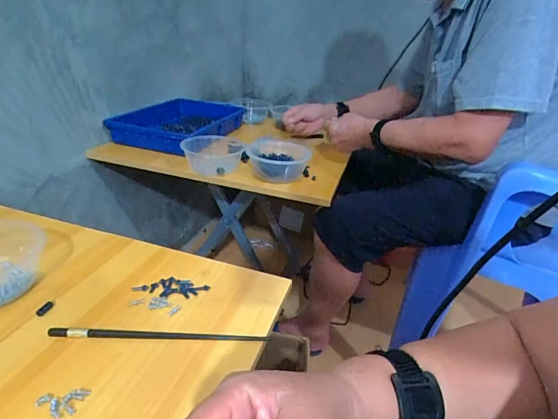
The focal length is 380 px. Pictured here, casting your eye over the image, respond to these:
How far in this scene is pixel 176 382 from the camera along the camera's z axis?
35.8 centimetres

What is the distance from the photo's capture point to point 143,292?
1.508 feet

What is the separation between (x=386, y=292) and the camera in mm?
1246

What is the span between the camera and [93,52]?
831 mm

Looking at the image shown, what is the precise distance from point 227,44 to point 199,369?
91.1cm

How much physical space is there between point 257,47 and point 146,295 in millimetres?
902

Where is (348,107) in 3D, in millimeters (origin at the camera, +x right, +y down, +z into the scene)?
(178, -259, 963)

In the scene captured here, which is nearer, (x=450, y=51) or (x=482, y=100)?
(x=482, y=100)

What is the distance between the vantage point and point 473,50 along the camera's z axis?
62.5cm

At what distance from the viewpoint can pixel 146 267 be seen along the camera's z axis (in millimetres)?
502

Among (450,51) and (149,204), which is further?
(149,204)

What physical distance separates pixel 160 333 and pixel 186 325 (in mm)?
27

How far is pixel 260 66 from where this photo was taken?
4.140 ft

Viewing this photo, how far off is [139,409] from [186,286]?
0.16 metres

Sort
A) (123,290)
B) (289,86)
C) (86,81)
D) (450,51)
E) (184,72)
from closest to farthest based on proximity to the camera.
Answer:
(123,290), (450,51), (86,81), (184,72), (289,86)

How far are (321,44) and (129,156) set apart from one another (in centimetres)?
80.0

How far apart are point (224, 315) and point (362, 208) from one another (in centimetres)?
44.1

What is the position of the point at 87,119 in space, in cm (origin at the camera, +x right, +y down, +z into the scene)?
(-41.8, -19.7, 82.5)

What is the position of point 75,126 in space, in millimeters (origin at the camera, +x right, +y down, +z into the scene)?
(-433, -177, 803)

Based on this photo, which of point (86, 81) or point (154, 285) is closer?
point (154, 285)

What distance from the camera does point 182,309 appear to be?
440 millimetres

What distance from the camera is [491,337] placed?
0.990 ft

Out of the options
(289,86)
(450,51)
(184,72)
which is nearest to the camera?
(450,51)
